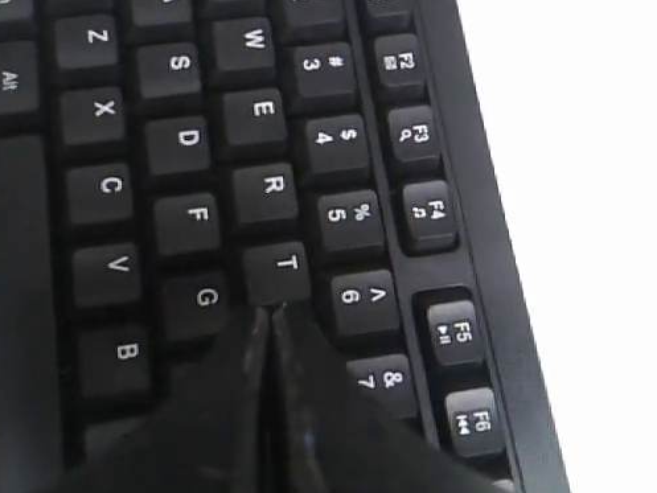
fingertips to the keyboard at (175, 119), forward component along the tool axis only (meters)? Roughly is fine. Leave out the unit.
0.05

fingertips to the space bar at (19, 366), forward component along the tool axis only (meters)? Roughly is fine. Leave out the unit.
0.02

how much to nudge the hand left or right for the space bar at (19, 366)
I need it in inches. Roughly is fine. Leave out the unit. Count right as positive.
-2

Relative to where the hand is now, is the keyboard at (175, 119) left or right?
left

